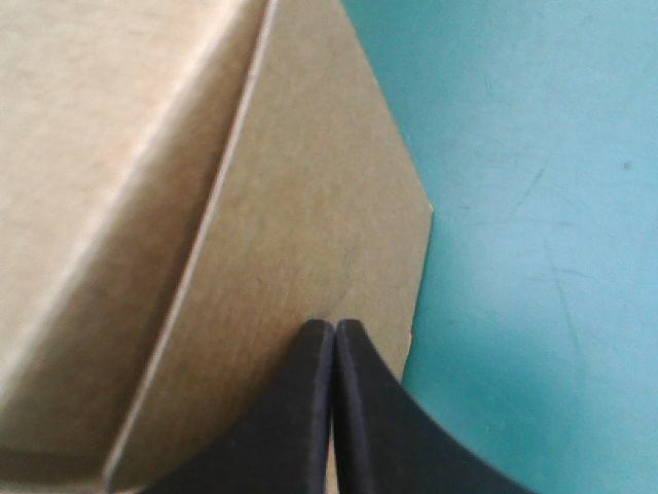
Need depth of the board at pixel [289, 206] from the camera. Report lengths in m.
0.105

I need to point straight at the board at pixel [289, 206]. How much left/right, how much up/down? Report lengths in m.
0.009 to the left and 0.040 up

